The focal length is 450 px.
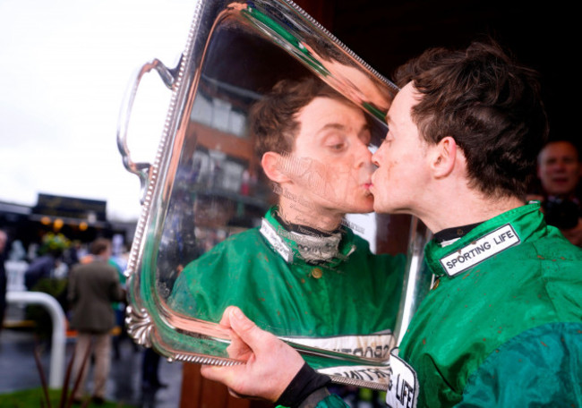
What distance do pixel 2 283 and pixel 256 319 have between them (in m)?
4.07

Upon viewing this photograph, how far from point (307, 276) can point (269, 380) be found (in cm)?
27

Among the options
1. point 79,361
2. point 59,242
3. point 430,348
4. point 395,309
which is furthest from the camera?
point 59,242

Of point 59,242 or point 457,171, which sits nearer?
point 457,171

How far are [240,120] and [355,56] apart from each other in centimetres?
35

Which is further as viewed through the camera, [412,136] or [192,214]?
[412,136]

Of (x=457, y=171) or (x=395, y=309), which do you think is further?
(x=395, y=309)

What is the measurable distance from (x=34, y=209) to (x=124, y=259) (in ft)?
17.4

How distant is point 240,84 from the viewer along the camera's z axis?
91 cm

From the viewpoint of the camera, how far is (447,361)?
771 millimetres

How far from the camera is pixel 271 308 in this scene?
0.97 meters

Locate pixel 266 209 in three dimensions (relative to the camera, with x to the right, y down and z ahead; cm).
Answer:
(-5, 1, 95)

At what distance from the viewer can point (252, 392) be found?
2.74 ft

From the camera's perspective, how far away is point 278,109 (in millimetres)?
959

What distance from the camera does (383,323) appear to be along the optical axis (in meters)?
1.18

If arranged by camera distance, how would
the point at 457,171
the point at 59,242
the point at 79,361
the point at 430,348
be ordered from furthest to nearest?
1. the point at 59,242
2. the point at 79,361
3. the point at 457,171
4. the point at 430,348

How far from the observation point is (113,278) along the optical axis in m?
4.73

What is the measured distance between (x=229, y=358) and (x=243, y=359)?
0.09 ft

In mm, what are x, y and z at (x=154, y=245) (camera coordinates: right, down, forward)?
(-235, 72, 781)

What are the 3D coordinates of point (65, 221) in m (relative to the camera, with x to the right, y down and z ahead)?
(-6.35, 0.49, 12.77)

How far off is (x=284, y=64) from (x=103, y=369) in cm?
458

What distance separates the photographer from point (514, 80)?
0.99 metres

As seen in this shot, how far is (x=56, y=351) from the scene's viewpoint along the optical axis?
4945 mm
